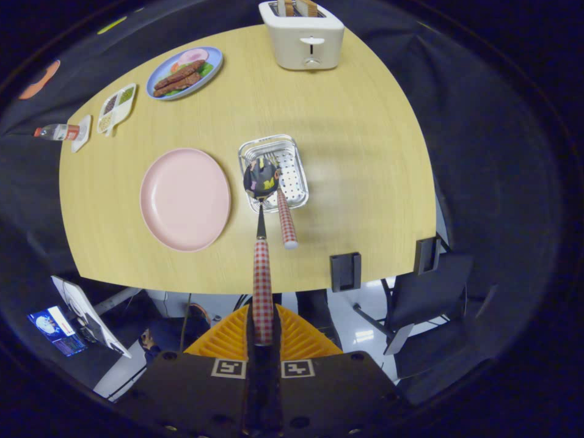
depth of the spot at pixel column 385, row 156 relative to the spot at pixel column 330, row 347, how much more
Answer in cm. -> 23.1
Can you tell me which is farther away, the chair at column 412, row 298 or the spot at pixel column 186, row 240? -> chair at column 412, row 298
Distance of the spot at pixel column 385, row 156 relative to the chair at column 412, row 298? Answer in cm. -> 69.6
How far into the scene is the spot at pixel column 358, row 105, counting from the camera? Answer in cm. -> 29.7
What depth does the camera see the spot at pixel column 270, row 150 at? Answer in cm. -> 30.4
